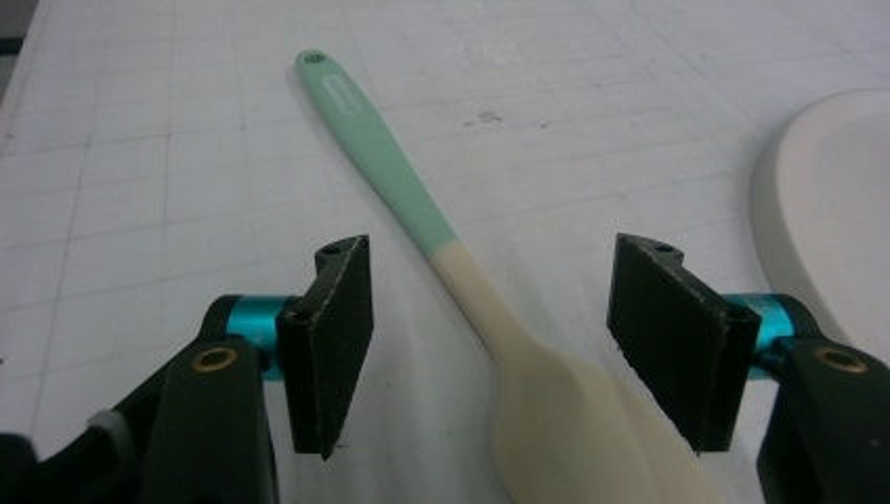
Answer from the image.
Is the green handle at (353,120) small enough across to fit a 30mm opening? Return a boolean.
True
Report the point-to-point distance between the utensil itself at (588,448) and the green handle at (353,120). In millimeters, please.
124mm
Given the utensil itself at (588,448) and the green handle at (353,120), return the one farther from the camera.
The green handle
